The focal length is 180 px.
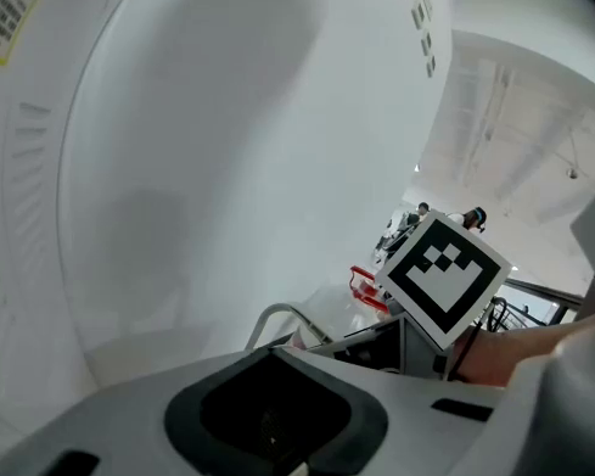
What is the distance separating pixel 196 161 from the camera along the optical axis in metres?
0.200

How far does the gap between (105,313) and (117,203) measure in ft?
0.559

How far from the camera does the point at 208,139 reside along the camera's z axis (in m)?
0.200

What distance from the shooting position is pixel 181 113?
0.162m

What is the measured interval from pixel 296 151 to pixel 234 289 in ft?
0.979

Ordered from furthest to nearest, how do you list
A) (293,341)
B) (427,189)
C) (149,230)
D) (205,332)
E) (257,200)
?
(427,189) → (293,341) → (205,332) → (257,200) → (149,230)

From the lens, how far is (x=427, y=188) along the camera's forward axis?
17.174 ft

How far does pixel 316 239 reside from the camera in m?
0.525

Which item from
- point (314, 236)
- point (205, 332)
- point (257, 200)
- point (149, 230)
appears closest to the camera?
point (149, 230)

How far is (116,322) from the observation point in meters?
0.183

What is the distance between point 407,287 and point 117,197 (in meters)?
0.278

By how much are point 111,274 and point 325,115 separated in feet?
1.428

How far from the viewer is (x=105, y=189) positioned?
0.130m

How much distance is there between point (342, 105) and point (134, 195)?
400 millimetres

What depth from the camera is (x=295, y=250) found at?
0.465m

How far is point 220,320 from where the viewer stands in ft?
1.251

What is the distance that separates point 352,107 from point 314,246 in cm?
36.0

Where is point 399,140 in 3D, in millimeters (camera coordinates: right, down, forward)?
(397, -376, 649)

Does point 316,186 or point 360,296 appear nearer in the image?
point 316,186

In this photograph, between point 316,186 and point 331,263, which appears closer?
point 316,186

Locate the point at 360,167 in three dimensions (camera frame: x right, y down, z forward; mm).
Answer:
(182, -201, 514)

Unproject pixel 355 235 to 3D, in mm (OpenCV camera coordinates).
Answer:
(236, -12, 745)
